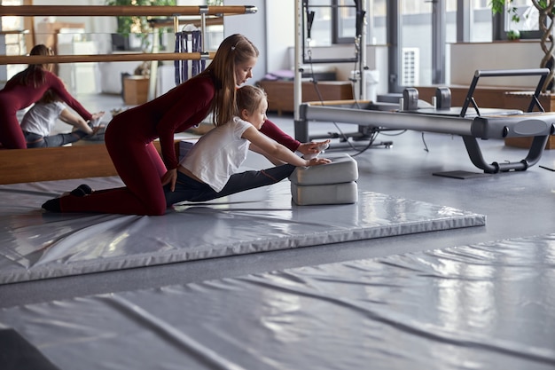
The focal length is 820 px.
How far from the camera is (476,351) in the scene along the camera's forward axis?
2.08 m

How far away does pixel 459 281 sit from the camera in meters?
2.73

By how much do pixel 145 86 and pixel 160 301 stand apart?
3.42 metres

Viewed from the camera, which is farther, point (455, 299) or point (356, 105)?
point (356, 105)

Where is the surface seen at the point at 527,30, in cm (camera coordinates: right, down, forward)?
(247, -153, 811)

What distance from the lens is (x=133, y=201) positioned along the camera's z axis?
379cm

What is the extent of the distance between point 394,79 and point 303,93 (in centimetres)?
124

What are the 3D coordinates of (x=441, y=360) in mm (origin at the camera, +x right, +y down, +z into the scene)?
(407, 435, 2025)

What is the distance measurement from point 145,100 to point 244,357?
396cm

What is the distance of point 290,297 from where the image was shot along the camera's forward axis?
2.58 metres

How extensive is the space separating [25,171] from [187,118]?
75.8 inches

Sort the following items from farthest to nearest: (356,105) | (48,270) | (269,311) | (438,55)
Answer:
(438,55) > (356,105) > (48,270) > (269,311)

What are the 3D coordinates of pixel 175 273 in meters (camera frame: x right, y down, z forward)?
(-0.37, 0.32, 2.95)

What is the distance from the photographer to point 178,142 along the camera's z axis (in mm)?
5496

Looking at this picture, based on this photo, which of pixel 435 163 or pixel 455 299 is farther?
pixel 435 163

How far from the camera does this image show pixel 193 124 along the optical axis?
12.6 feet

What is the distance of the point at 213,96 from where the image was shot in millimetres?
3682

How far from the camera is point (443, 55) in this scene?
9.36 meters

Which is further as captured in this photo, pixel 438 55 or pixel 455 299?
pixel 438 55

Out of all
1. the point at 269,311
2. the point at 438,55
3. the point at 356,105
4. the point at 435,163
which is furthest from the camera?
the point at 438,55

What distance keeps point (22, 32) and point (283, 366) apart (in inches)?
161

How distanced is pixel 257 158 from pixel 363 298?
4.02m

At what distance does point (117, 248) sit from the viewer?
314cm
